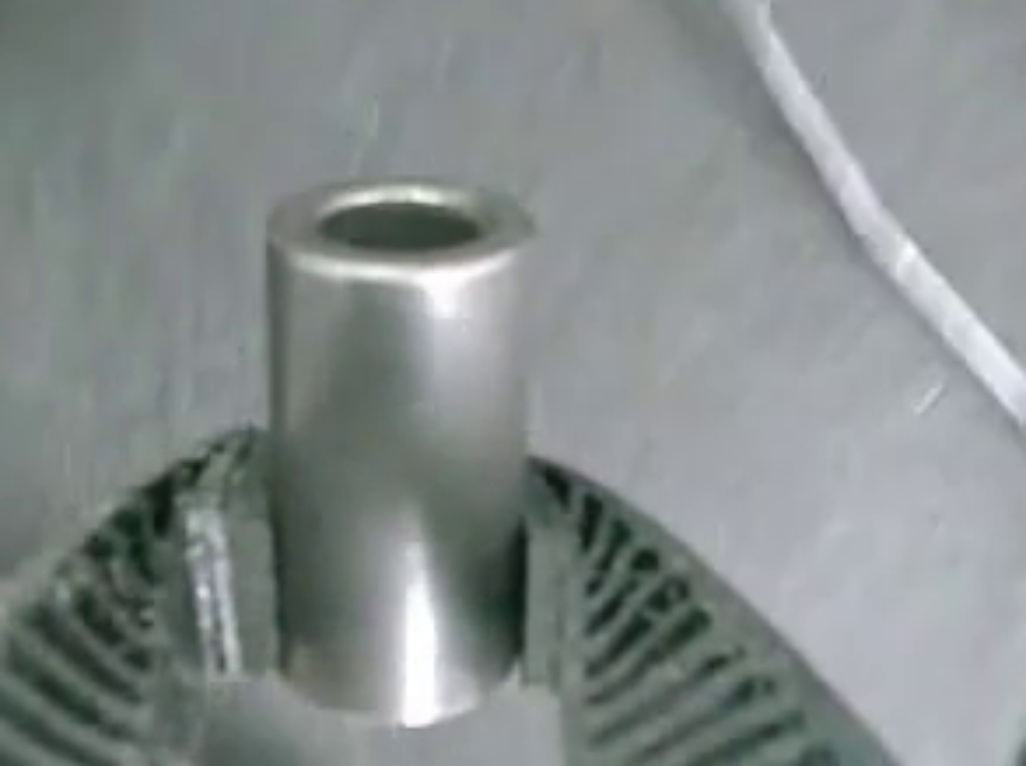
> From where this photo was taken, how far away is the dark sleeve located at column 404, row 365? No need to be exact.
4 inches
